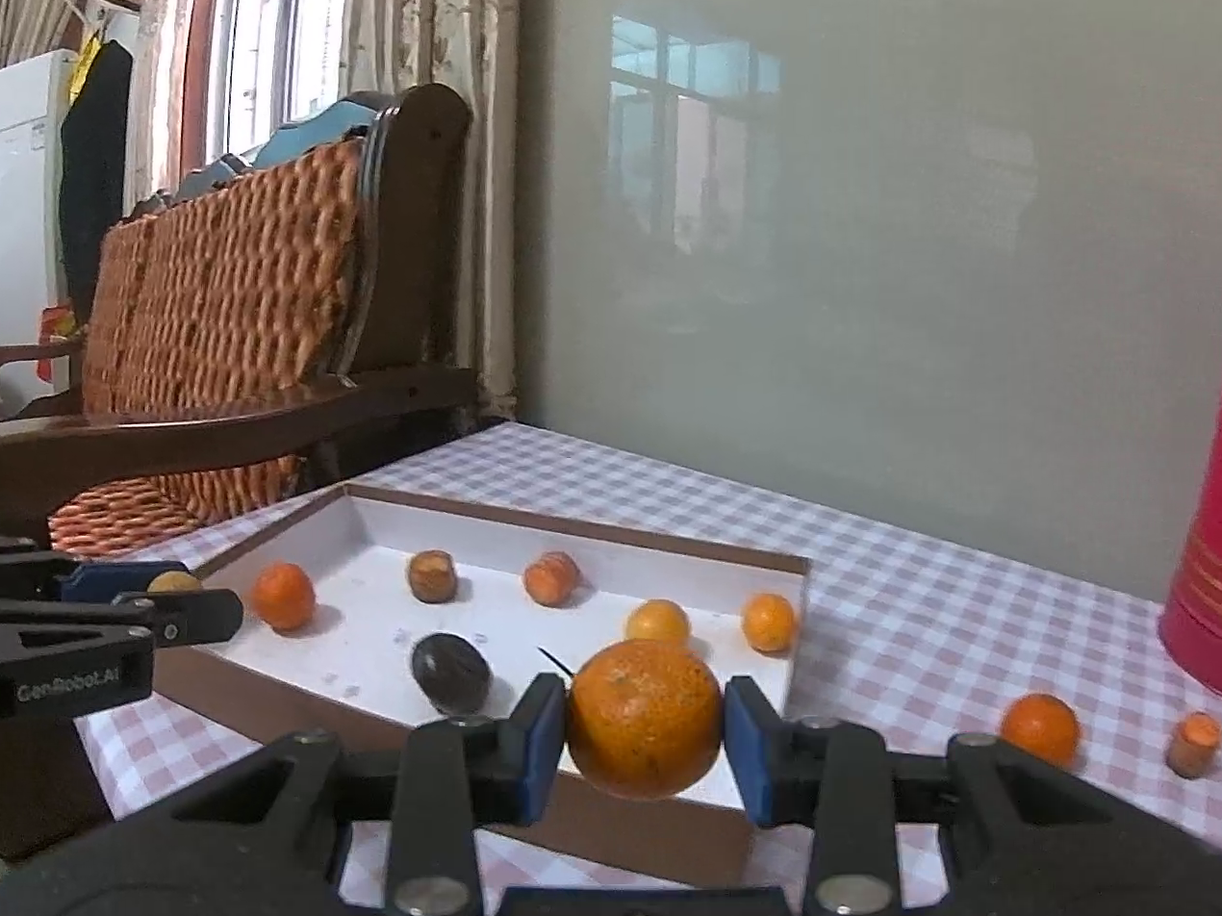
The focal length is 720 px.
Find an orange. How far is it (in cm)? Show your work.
Position in the image: (644, 703)
Edge pixels: (644, 640), (644, 800)
Apparent span = 800 − 640 = 160 px
Physical span ≈ 3.1 cm
Distance from the camera = focal length × physical span ÷ apparent span = 720 × 3.1 ÷ 160 = 13.9 cm
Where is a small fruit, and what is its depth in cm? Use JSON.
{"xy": [280, 596], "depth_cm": 37.2}
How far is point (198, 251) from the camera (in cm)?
99.5
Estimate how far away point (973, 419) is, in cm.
54.5
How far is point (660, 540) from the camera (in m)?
0.433
